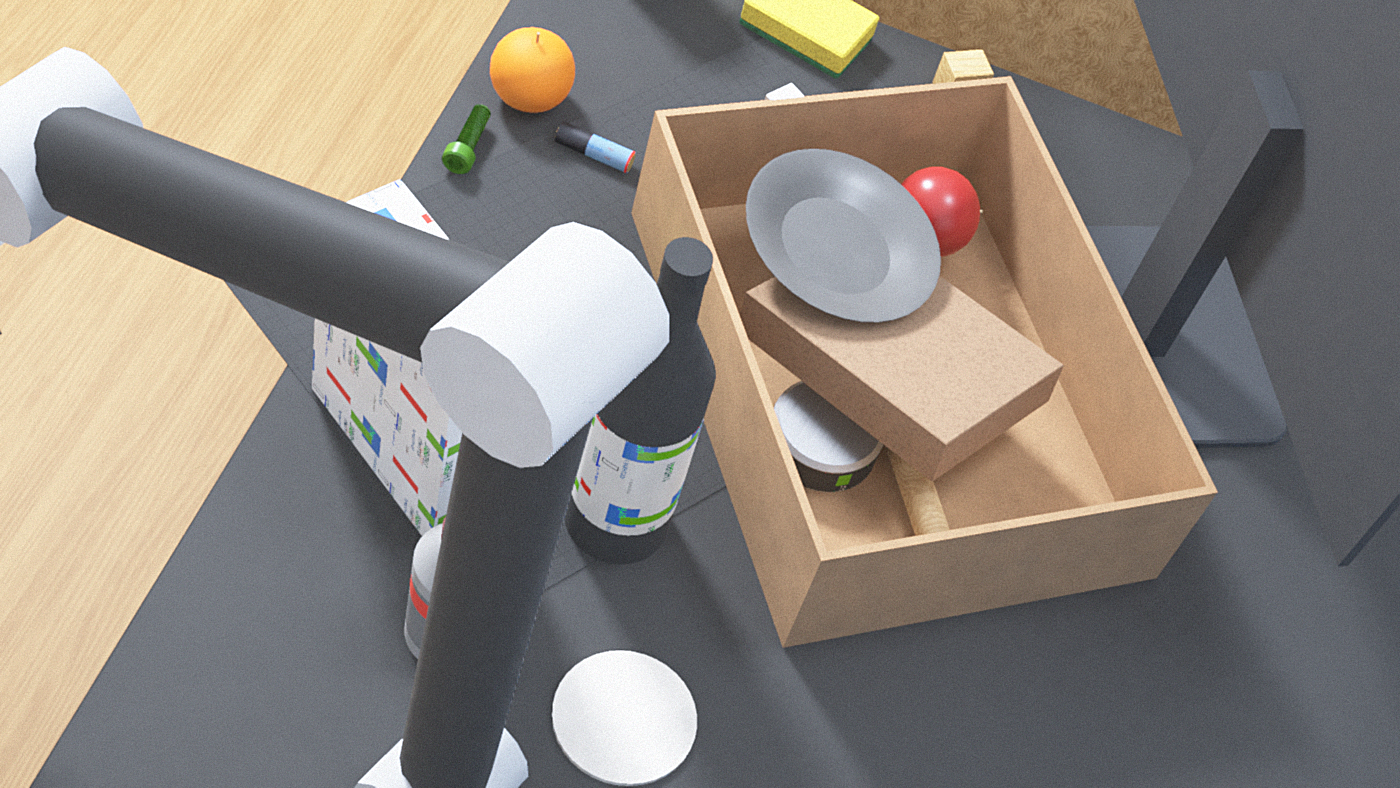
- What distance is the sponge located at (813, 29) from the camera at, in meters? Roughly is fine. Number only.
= 1.8
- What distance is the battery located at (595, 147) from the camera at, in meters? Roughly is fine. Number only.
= 1.6
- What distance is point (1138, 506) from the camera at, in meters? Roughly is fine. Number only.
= 1.4
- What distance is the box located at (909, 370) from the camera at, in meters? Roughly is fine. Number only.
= 1.5
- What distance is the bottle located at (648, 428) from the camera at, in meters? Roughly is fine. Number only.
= 1.3
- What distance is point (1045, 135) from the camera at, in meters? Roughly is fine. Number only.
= 1.8
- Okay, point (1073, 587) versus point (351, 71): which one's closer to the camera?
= point (1073, 587)
